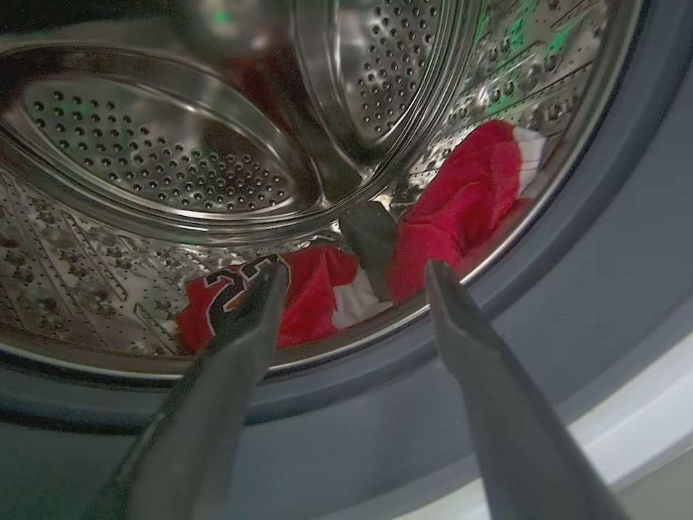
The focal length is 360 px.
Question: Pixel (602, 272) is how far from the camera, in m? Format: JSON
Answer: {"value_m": 0.160}

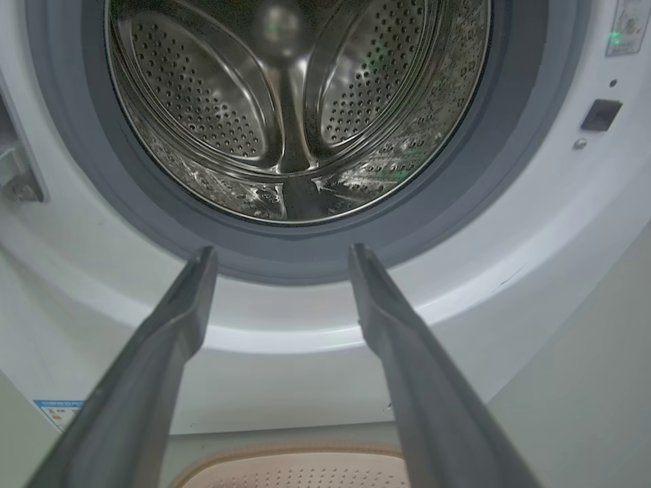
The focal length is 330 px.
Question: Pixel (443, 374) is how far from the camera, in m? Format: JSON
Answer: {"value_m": 0.066}

